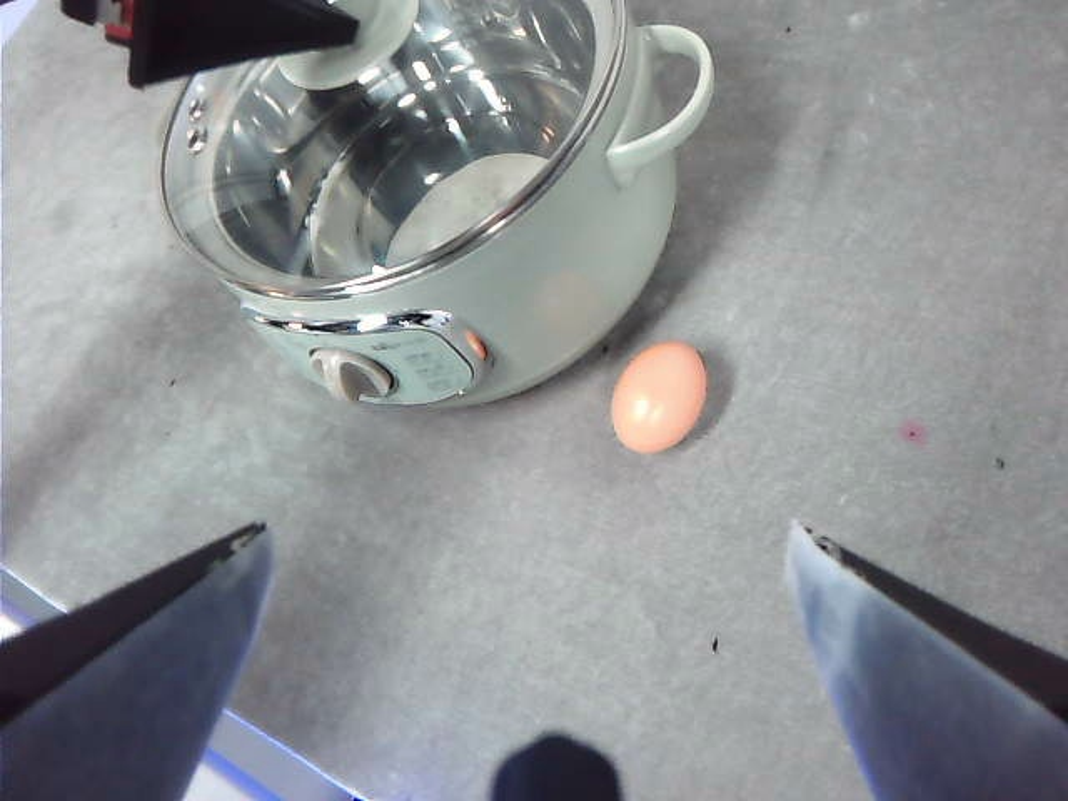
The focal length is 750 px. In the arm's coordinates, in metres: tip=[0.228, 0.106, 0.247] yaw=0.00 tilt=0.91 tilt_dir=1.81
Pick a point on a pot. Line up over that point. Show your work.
Pot: pixel (431, 226)
Spot straight below the gripper: (697, 704)
Gap right in the image: about -0.132 m
Gap up in the image: about 0.271 m
Image right, in the arm's axes = (cos(yaw), sin(yaw)) = (cos(0.00), sin(0.00)) = (1.000, 0.000)
Image up, in the arm's axes = (-sin(yaw), cos(yaw)) = (0.000, 1.000)
Move = gap right * image right + gap up * image up = -0.132 * (1.000, 0.000) + 0.271 * (0.000, 1.000) = (-0.132, 0.271) m
New position = tip + move = (0.228, 0.106) + (-0.132, 0.271) = (0.096, 0.377) m
Distance to move = sqrt((-0.132)^2 + 0.271^2) = 0.301 m
Already lined up (within 0.02 m)? 0.301 >= 0.02, so no
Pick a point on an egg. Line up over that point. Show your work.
Egg: pixel (661, 391)
Spot straight below the gripper: (697, 704)
Gap right in the image: about 0.000 m
Gap up in the image: about 0.134 m
Image right, in the arm's axes = (cos(yaw), sin(yaw)) = (cos(0.00), sin(0.00)) = (1.000, 0.000)
Image up, in the arm's axes = (-sin(yaw), cos(yaw)) = (0.000, 1.000)
Move = gap right * image right + gap up * image up = 0.000 * (1.000, 0.000) + 0.134 * (0.000, 1.000) = (0.000, 0.134) m
New position = tip + move = (0.228, 0.106) + (0.000, 0.134) = (0.228, 0.240) m
Distance to move = sqrt(0.000^2 + 0.134^2) = 0.134 m
Already lined up (within 0.02 m)? 0.134 >= 0.02, so no
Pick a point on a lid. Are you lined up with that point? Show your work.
Lid: pixel (309, 192)
Spot straight below the gripper: (697, 704)
Gap right in the image: about -0.194 m
Gap up in the image: about 0.279 m
Image right, in the arm's axes = (cos(yaw), sin(yaw)) = (cos(0.00), sin(0.00)) = (1.000, 0.000)
Image up, in the arm's axes = (-sin(yaw), cos(yaw)) = (0.000, 1.000)
Move = gap right * image right + gap up * image up = -0.194 * (1.000, 0.000) + 0.279 * (0.000, 1.000) = (-0.194, 0.279) m
New position = tip + move = (0.228, 0.106) + (-0.194, 0.279) = (0.034, 0.385) m
Distance to move = sqrt((-0.194)^2 + 0.279^2) = 0.340 m
Lined up (within 0.02 m)? 0.340 >= 0.02, so no
